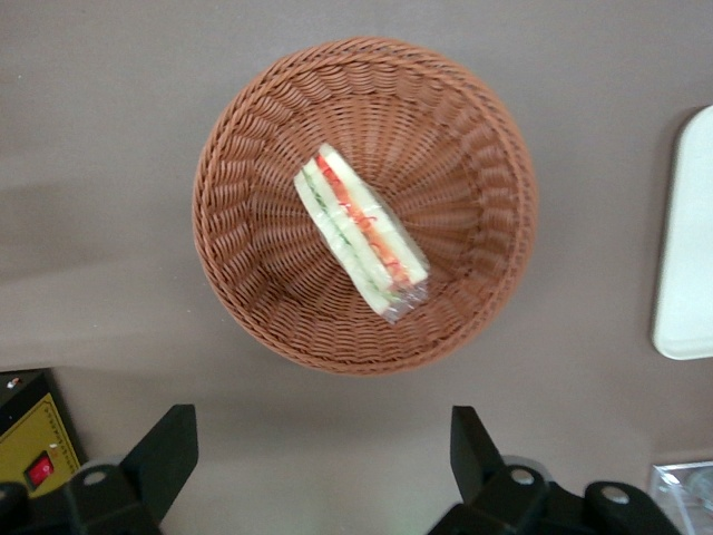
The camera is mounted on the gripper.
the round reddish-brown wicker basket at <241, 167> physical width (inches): 11.3
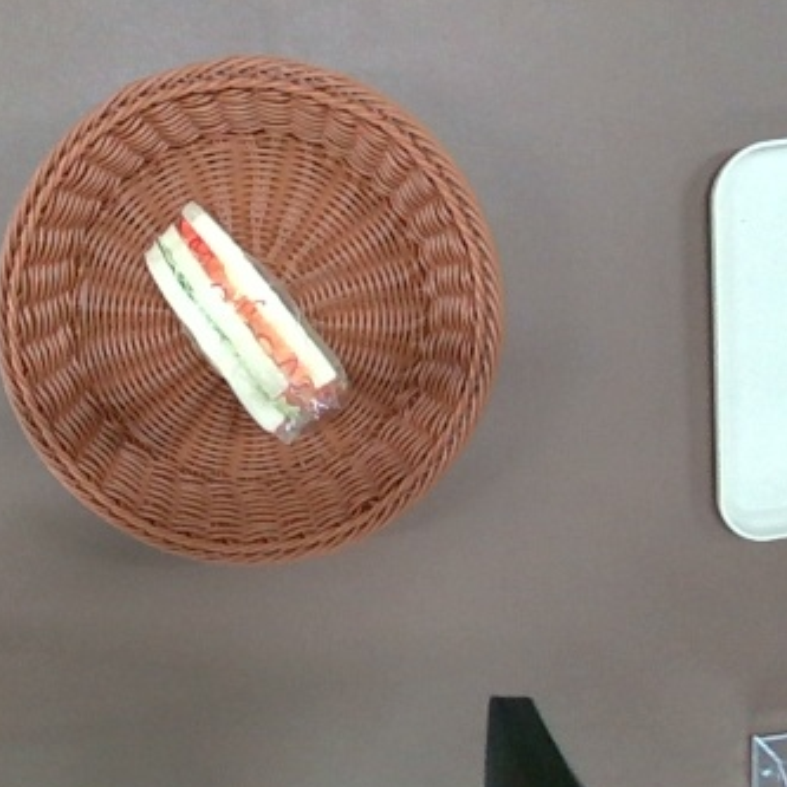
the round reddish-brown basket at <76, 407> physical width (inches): 11.4
